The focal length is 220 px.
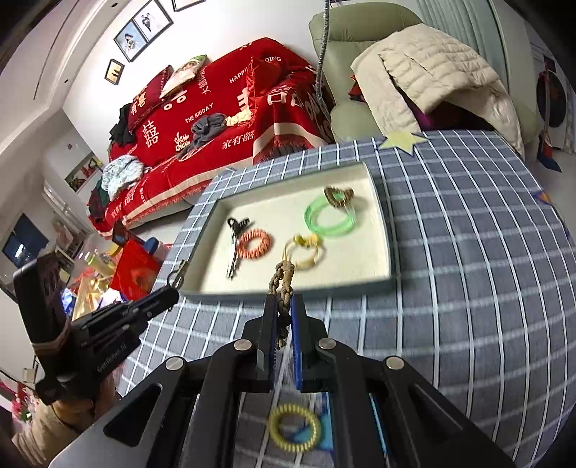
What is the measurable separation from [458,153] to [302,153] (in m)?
0.334

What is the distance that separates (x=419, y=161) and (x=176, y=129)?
191.0 cm

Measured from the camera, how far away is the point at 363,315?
213 millimetres

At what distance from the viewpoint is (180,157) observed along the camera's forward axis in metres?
1.353

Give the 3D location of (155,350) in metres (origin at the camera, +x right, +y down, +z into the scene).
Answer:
(-0.208, 0.172, 0.293)

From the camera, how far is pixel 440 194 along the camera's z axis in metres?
0.256

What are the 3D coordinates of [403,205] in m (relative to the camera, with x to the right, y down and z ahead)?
(0.170, -0.056, 0.275)

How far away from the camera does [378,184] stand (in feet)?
1.048

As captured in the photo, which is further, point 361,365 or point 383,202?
point 383,202

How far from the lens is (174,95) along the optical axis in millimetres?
1383

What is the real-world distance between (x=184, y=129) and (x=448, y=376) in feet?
6.710

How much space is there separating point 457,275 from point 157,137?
89.80 inches

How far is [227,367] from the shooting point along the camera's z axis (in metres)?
0.063

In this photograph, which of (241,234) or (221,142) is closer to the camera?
(241,234)

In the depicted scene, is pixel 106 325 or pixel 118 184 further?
pixel 118 184

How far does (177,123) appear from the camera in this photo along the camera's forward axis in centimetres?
153.7

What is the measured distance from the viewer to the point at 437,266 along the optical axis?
0.667 feet

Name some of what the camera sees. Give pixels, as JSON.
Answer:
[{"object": "braided rope bracelet", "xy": [283, 284]}]
